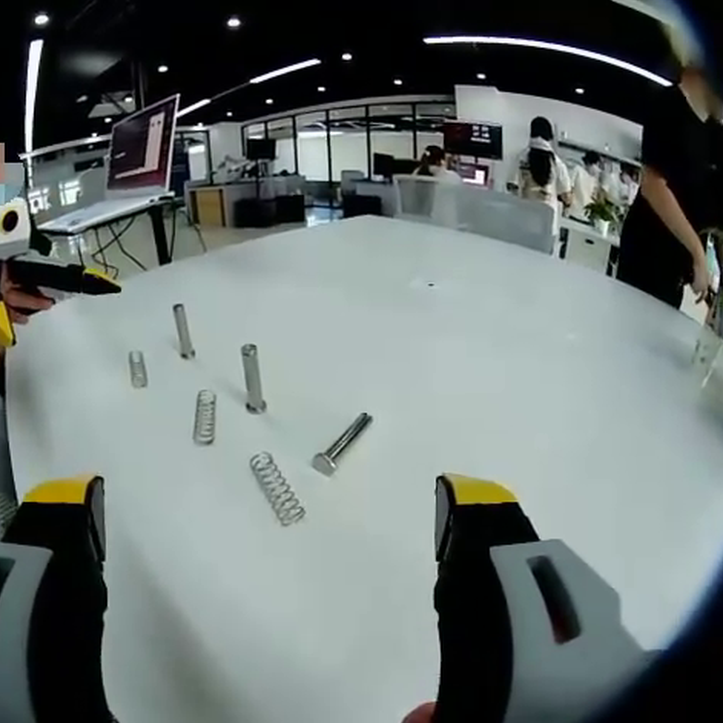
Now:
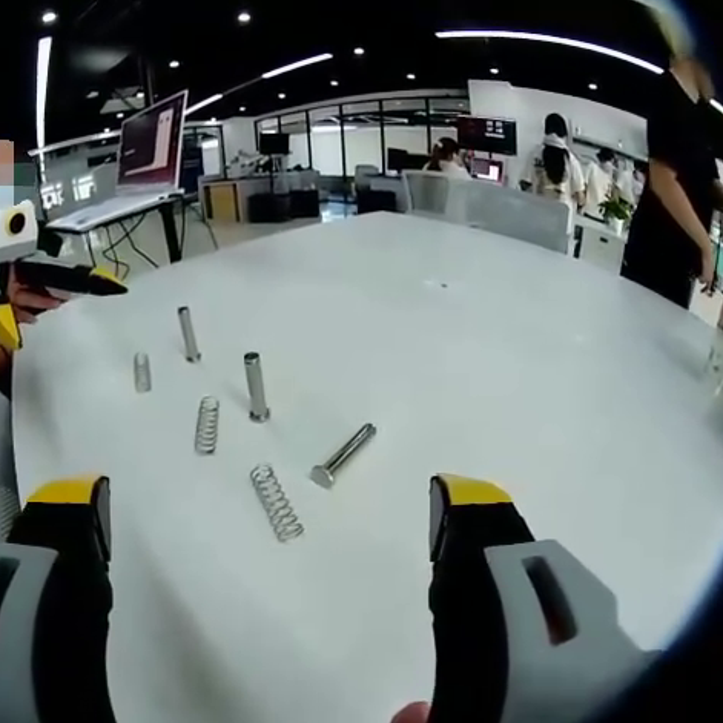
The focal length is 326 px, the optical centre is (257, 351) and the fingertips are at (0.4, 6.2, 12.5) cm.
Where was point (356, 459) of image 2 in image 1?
[355, 446]
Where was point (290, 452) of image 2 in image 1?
[289, 441]
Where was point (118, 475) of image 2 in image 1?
[115, 470]
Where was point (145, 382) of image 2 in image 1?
[141, 379]
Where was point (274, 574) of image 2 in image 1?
[274, 561]
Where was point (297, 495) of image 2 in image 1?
[297, 481]
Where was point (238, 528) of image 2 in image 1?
[240, 515]
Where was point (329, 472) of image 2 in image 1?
[330, 459]
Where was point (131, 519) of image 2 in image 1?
[124, 522]
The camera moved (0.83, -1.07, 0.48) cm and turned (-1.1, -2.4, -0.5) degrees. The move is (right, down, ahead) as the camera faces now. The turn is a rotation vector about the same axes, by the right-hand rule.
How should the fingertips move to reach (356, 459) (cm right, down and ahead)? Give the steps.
In image 1: (355, 446)
Lens distortion: small
With the camera's turn undone = (355, 446) rotated by (1.1, 2.4, 0.5) degrees = (369, 441)
Shift in y = 441 - 459 = -18 px
Pixels from centre = 441 - 351 = 90 px
Depth = (focal length * move down - pixels from centre * move ahead) / shift = (326 * (-1.07) - 90 * 0.48) / (-18) = (-348.82 - 43.2) / (-18) = -392.02 / (-18) = 21.8 cm
Right of the camera ~ 7.1 cm
Down from the camera ~ 7.8 cm
From the fingertips = (right, down, depth) - fingertips = (7.1, 7.8, 21.8) - (0.4, 6.2, 12.5) = (6.7, 1.6, 9.3) cm
Between the fingers? no
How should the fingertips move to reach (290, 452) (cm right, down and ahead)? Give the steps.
In image 1: (289, 441)
Lens distortion: small
With the camera's turn undone = (289, 441) rotated by (1.1, 2.4, 0.5) degrees = (302, 435)
Shift in y = 435 - 452 = -17 px
Pixels from centre = 435 - 351 = 84 px
Depth = (focal length * move down - pixels from centre * move ahead) / shift = (326 * (-1.07) - 84 * 0.48) / (-17) = (-348.82 - 40.32) / (-17) = -389.14 / (-17) = 22.9 cm
Right of the camera ~ 2.4 cm
Down from the camera ~ 7.3 cm
From the fingertips = (right, down, depth) - fingertips = (2.4, 7.3, 22.9) - (0.4, 6.2, 12.5) = (2.0, 1.1, 10.4) cm
Between the fingers? no
